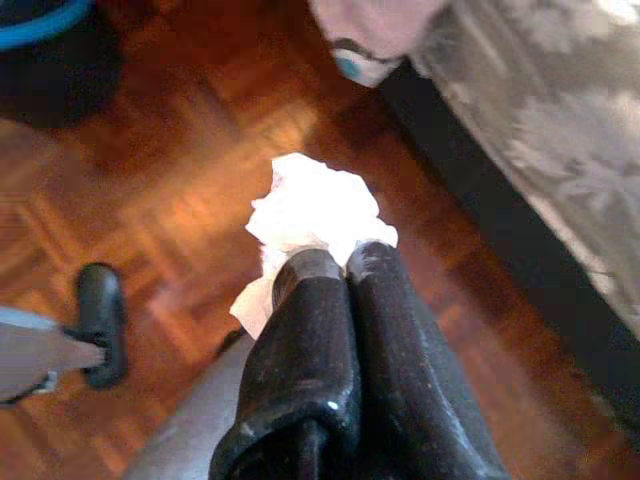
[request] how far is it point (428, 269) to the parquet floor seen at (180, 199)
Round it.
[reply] 44 cm
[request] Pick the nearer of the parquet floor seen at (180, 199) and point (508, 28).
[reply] point (508, 28)
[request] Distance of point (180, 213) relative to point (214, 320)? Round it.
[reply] 19 cm
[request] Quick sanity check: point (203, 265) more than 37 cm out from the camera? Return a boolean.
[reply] true
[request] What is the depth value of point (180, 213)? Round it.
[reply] 68 cm
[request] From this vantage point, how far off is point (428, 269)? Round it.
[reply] 70 cm
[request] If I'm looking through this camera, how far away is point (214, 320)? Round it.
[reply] 68 cm
